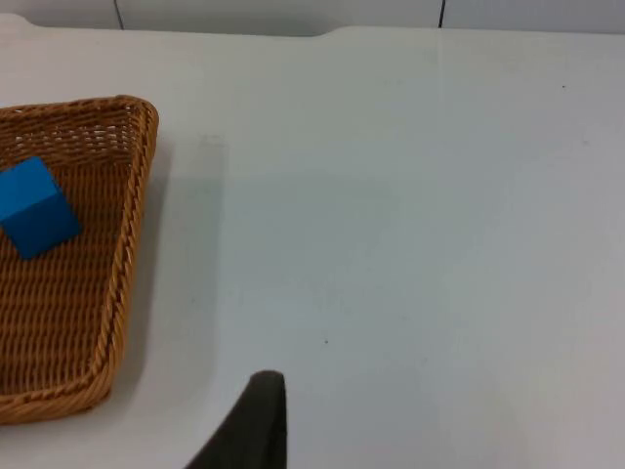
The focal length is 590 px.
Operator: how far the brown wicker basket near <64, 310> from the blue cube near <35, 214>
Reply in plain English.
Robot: Just about 7.6 centimeters.
